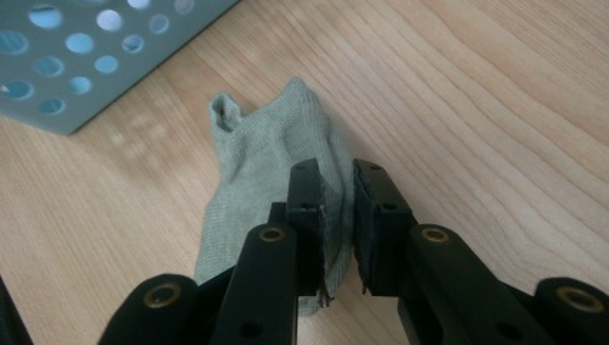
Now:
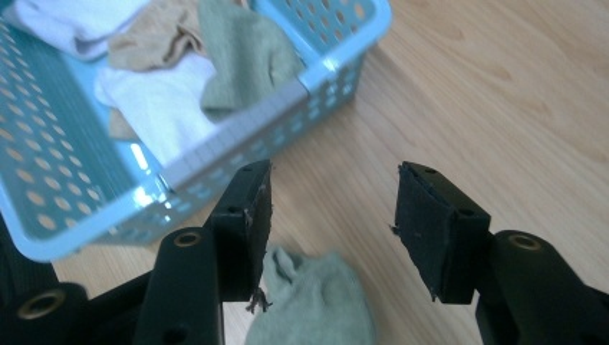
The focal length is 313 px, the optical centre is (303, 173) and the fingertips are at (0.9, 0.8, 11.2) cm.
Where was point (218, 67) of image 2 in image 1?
out of view
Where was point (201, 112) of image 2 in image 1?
out of view
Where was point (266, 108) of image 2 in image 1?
out of view
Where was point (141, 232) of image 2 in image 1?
[50, 98]
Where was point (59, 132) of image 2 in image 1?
out of view
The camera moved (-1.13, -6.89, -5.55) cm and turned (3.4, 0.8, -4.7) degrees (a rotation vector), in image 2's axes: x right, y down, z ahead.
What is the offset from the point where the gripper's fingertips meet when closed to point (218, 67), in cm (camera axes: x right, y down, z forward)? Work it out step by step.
Same point in image 1: out of view, so can't triangulate
Estimated depth ≈ 20.0 cm
Right of the camera = (x - centre x) * depth / focal length = (218 - 303) * 20.0 / 313 = -5.4 cm
Down from the camera = (y - centre y) * depth / focal length = (67 - 173) * 20.0 / 313 = -6.8 cm
Offset = (right, down, depth) - fingertips = (-5.4, -6.8, 20.0) - (0.9, 0.8, 11.2) = (-6.3, -7.6, 8.8) cm
Between the fingers? no
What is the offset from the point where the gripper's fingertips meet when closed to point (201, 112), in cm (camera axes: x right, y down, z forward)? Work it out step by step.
Same point in image 1: out of view, so can't triangulate
Estimated depth ≈ 21.6 cm
Right of the camera = (x - centre x) * depth / focal length = (201 - 303) * 21.6 / 313 = -7.0 cm
Down from the camera = (y - centre y) * depth / focal length = (112 - 173) * 21.6 / 313 = -4.2 cm
Offset = (right, down, depth) - fingertips = (-7.0, -4.2, 21.6) - (0.9, 0.8, 11.2) = (-7.9, -5.0, 10.4) cm
Between the fingers? no
